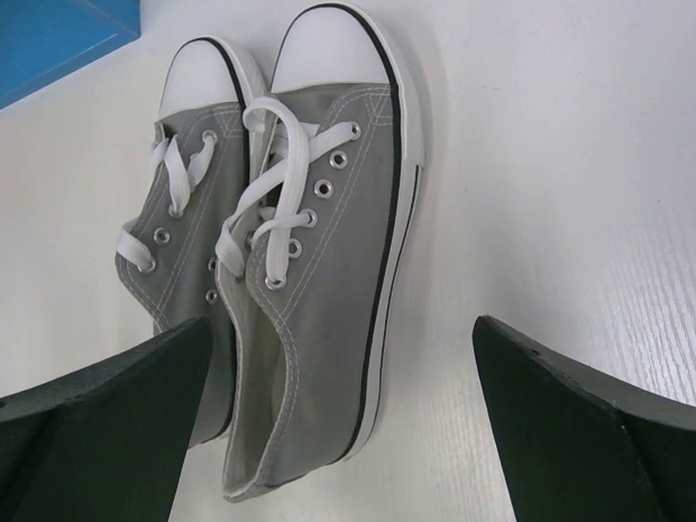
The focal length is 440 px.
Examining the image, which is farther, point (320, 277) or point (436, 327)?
point (436, 327)

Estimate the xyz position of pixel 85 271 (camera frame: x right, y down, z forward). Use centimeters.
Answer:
(-21.5, 0.8, 36.0)

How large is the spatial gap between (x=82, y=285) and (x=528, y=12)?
37.1cm

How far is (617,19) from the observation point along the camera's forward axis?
208 mm

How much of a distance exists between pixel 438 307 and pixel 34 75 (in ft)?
1.385

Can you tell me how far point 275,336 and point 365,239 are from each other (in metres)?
0.063

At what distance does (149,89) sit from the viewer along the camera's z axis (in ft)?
1.143

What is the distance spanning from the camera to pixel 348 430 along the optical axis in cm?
21.5

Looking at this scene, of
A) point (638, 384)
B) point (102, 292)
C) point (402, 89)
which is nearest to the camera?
point (638, 384)

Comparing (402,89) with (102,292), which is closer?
(402,89)

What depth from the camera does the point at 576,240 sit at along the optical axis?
0.207m

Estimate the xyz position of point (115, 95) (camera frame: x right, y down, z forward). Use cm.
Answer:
(-19.4, -13.8, 36.7)

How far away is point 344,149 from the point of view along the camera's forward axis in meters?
0.212

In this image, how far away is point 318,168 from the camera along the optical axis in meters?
0.206

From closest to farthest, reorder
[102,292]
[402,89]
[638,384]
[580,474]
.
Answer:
[580,474] → [638,384] → [402,89] → [102,292]

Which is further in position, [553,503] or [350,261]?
[350,261]

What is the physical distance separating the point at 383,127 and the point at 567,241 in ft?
0.345

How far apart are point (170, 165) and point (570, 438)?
0.715 ft

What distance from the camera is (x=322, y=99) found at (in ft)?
0.724

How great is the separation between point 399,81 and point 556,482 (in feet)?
0.639

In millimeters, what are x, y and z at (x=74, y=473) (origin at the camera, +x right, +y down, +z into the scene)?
(-50, 39, 80)

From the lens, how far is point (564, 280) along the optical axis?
0.208 m

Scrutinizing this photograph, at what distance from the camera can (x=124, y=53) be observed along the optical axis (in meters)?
0.367
